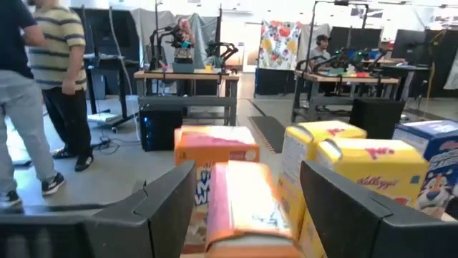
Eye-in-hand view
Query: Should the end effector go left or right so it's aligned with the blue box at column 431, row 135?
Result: Looks like right.
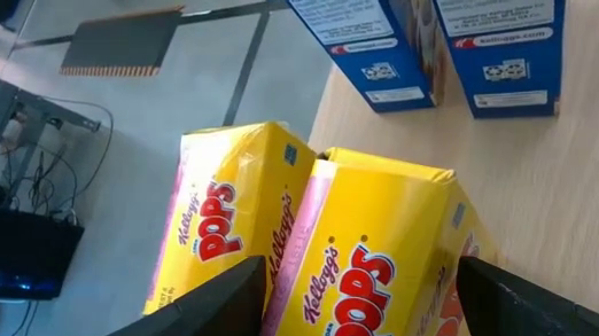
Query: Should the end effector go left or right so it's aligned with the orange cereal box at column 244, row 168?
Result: Looks like left.
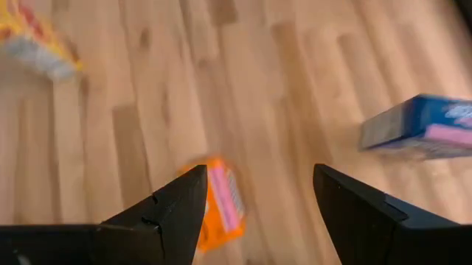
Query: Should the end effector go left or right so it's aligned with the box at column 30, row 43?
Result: Looks like left.
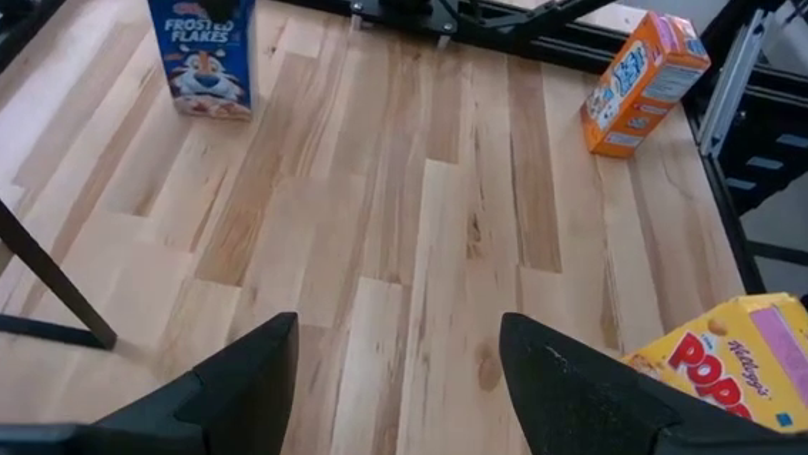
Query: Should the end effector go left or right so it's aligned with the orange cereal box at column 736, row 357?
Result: Looks like right.
